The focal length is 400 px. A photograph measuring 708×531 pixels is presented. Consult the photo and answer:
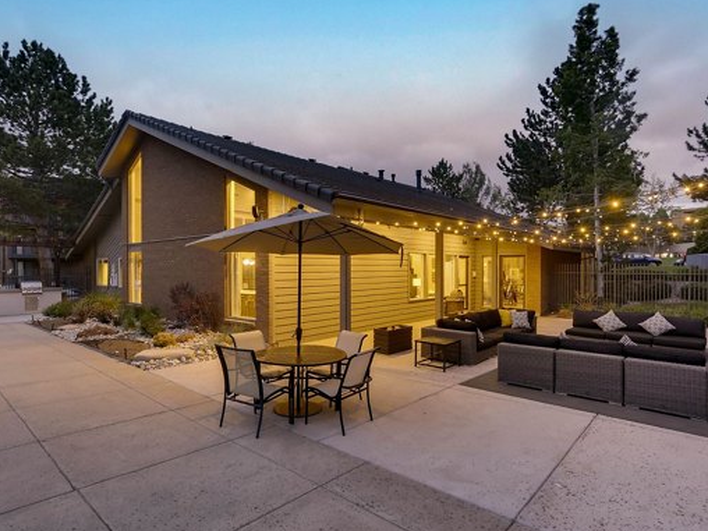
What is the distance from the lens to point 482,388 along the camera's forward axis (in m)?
6.11

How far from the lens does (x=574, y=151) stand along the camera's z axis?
58.9ft

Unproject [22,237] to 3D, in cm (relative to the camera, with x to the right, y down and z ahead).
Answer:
(-1956, -165, 2344)

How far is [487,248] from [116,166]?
1489 cm

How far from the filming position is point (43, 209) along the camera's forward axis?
68.8 feet

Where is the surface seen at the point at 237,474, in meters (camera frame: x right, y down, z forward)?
(-1.01, 1.81, 3.46)

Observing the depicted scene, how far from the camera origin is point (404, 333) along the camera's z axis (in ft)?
29.4

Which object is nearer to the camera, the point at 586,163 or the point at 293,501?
the point at 293,501

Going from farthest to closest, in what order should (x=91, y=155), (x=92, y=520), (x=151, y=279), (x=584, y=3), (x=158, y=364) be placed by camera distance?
1. (x=91, y=155)
2. (x=584, y=3)
3. (x=151, y=279)
4. (x=158, y=364)
5. (x=92, y=520)

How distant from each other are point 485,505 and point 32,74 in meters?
27.9

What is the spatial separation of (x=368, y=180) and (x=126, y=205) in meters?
9.23

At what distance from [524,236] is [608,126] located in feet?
27.8

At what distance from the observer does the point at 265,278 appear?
29.9 ft

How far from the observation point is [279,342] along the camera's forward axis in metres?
9.18

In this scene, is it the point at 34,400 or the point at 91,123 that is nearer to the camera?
the point at 34,400

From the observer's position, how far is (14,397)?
18.2 ft

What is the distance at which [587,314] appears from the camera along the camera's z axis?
30.1 feet

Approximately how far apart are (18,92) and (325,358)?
82.8 ft

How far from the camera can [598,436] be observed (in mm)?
4292

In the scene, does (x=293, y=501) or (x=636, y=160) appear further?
(x=636, y=160)

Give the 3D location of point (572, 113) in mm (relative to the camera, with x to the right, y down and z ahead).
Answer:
(9965, -6944, 18629)

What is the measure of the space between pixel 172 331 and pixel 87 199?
16.3 m

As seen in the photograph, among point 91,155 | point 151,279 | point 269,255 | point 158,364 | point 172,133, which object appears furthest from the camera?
point 91,155
